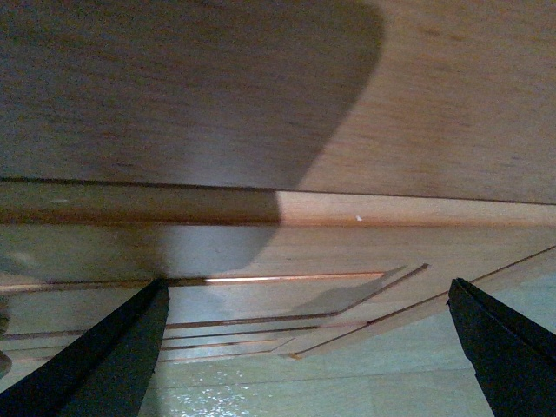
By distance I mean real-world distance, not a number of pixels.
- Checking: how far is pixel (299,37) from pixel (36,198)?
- approximately 50 mm
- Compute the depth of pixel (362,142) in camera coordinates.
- approximately 58 mm
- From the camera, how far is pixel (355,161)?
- approximately 61 mm
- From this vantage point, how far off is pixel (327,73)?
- approximately 43 mm
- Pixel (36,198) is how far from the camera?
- approximately 58 mm
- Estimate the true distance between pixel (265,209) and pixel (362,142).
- approximately 22 mm
